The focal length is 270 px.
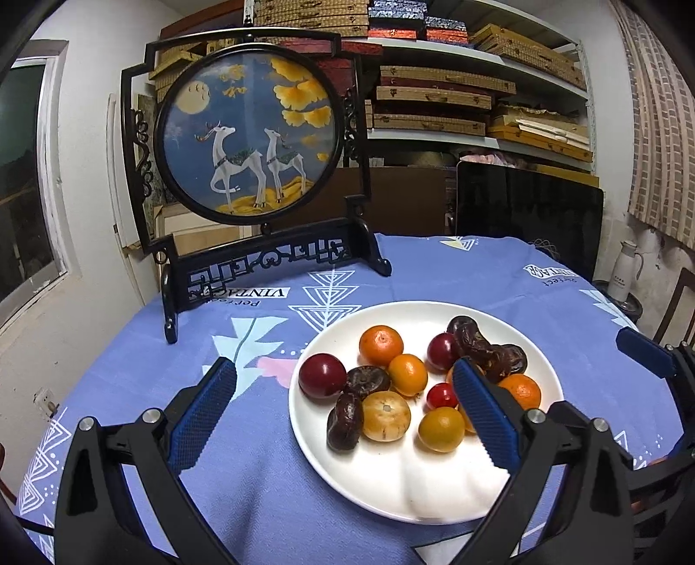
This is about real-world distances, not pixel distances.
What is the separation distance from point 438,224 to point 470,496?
1150mm

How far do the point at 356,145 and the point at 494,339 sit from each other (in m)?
0.380

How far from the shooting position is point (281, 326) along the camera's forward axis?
0.348 metres

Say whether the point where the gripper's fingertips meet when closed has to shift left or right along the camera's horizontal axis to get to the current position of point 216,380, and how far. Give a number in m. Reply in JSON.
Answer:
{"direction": "left", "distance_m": 0.049}

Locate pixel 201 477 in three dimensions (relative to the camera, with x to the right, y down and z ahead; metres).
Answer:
(-0.119, 0.161, 0.157)

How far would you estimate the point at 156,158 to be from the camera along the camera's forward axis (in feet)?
0.924

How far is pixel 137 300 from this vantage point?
1097mm

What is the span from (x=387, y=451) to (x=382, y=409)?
0.128ft

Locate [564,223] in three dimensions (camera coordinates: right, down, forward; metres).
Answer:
(1.120, -0.319, 0.983)

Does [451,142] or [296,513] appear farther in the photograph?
[451,142]

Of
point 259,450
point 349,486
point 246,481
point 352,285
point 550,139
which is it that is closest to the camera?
point 349,486

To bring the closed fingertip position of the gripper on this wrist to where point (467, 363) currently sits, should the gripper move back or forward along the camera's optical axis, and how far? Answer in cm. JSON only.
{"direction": "back", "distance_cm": 3.0}

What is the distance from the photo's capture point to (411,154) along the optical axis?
1101 millimetres

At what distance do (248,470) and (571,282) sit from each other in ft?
1.913

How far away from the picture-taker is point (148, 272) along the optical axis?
3.920 ft

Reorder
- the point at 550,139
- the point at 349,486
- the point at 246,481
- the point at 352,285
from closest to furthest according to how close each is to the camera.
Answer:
1. the point at 349,486
2. the point at 246,481
3. the point at 352,285
4. the point at 550,139

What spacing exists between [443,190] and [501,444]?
119.2cm

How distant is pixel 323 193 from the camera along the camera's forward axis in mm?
1131

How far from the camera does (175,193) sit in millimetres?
316

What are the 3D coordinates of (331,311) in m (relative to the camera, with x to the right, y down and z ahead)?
(-0.017, 0.036, 0.377)

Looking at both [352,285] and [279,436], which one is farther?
[352,285]

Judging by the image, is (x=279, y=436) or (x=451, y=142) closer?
(x=279, y=436)

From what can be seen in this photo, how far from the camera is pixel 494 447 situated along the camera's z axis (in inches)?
2.59

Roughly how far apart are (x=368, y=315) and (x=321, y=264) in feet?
0.723

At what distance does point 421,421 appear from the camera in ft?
0.585

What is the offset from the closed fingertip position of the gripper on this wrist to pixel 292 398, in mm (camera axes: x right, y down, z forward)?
(-41, 56, 68)

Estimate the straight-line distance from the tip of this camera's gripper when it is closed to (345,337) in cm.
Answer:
15.7
